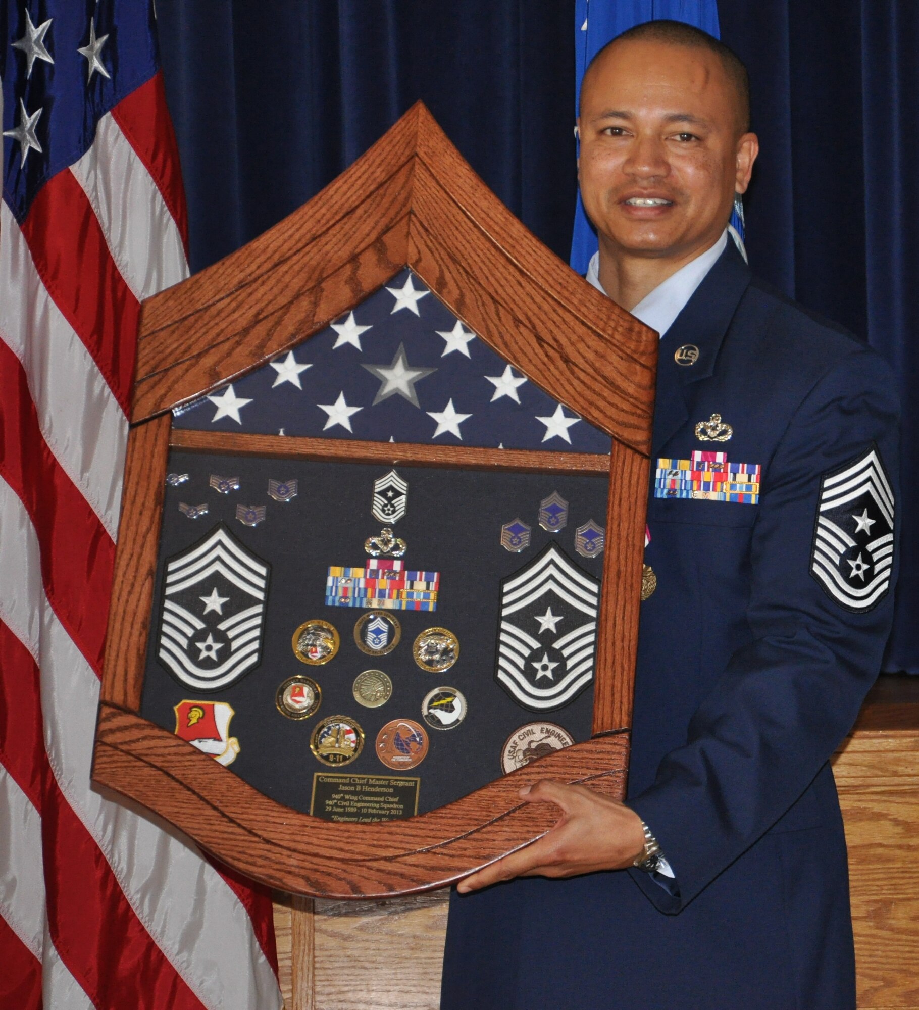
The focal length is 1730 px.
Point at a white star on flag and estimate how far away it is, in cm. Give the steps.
Position in the image: (33, 43)
Edge pixels: (27, 10), (27, 79)
Size in pixels = 79 - 10 = 69 px
Real size ≈ 6.8 cm
Depth = focal length × real size / size in pixels = 1730 × 6.8 / 69 = 170.5 cm
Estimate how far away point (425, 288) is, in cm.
118.4
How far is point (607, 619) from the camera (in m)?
1.138
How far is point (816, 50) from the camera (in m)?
2.229
